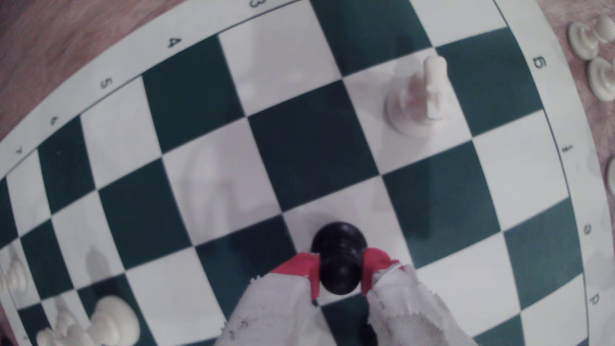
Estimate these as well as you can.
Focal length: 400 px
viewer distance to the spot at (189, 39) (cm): 14.3
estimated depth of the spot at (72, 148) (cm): 14.6
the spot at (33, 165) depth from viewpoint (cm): 14.8
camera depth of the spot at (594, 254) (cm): 13.3
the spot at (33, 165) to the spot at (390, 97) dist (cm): 17.5
